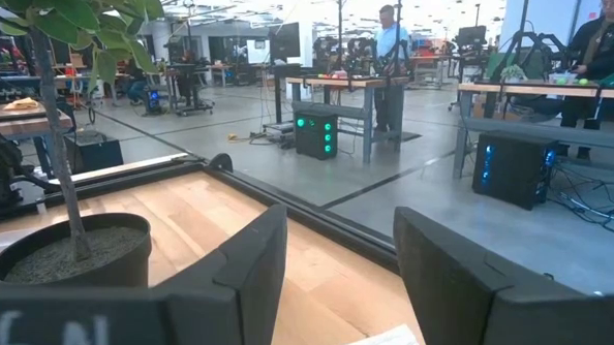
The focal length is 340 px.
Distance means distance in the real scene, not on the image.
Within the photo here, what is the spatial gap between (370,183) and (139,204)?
2.178m

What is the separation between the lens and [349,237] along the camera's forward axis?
1.563 feet

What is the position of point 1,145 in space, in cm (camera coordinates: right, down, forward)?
(-53.1, -4.7, 57.7)

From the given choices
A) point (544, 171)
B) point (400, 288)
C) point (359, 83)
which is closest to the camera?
point (400, 288)

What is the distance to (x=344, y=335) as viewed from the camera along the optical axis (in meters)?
0.333

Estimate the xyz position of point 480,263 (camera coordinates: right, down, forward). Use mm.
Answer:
(35, 19, 67)

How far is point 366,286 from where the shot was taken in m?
0.400

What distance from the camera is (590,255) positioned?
1.694 m

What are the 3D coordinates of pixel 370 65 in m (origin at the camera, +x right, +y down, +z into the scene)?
(0.592, -0.995, 3.091)

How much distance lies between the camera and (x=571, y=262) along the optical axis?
1644 mm

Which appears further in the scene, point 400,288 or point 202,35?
point 202,35

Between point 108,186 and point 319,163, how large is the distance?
8.143 ft

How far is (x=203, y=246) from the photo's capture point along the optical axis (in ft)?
1.637

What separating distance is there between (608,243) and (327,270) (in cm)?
212.5

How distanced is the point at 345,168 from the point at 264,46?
262.1 centimetres

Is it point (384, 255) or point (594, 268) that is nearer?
point (384, 255)

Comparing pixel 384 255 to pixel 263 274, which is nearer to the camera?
pixel 263 274

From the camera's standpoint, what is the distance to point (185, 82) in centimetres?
483.1

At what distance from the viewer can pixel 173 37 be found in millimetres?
4596

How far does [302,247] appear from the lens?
48.8 cm

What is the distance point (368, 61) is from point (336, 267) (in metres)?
2.945

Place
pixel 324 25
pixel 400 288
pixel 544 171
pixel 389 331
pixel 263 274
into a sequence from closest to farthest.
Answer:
pixel 263 274 → pixel 389 331 → pixel 400 288 → pixel 544 171 → pixel 324 25

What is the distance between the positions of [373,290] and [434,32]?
188.41 inches
